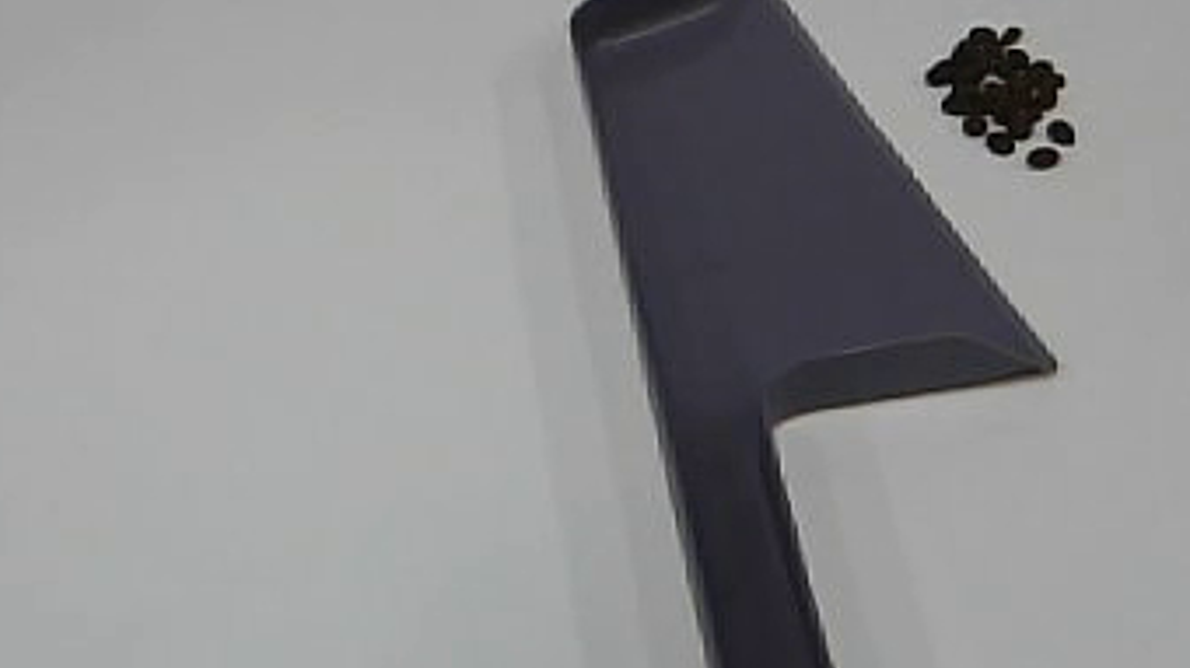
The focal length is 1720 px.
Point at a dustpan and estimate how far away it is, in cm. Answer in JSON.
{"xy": [792, 309], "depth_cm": 51.2}
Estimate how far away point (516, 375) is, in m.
0.51
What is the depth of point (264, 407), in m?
0.51
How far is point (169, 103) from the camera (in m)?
0.61
